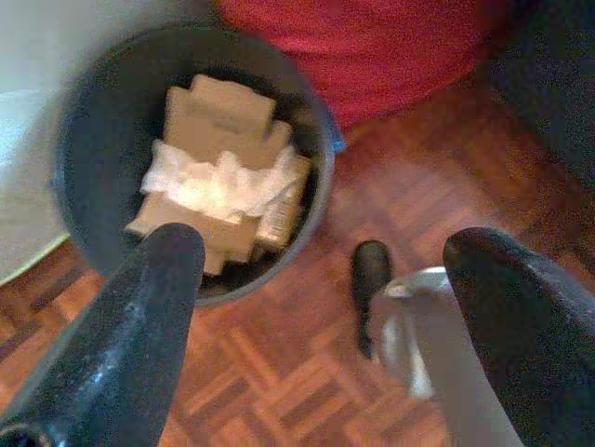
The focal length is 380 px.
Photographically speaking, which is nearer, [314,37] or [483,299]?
[483,299]

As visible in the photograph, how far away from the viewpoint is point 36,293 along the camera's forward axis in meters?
0.68

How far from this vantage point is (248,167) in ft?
1.67

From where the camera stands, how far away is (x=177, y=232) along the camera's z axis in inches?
3.53

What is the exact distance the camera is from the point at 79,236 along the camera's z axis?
39.6cm

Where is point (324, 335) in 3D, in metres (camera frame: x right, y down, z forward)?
(0.049, 0.190, 0.642)

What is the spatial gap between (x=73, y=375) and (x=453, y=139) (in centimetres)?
69.1

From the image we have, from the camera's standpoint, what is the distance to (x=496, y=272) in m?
0.08

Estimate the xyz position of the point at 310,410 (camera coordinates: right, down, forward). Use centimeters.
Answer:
(2.5, 31.5, 63.6)

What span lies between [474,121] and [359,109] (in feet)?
0.81

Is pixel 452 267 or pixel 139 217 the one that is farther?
pixel 139 217

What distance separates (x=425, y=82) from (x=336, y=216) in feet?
0.83

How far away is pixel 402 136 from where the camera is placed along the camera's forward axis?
25.67 inches

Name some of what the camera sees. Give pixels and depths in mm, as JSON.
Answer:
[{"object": "dark round bin", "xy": [93, 129], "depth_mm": 427}]

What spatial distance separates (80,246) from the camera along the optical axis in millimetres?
390

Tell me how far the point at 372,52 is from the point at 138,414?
1.469 ft

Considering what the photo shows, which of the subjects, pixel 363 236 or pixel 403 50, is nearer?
pixel 403 50

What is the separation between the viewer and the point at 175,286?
76mm
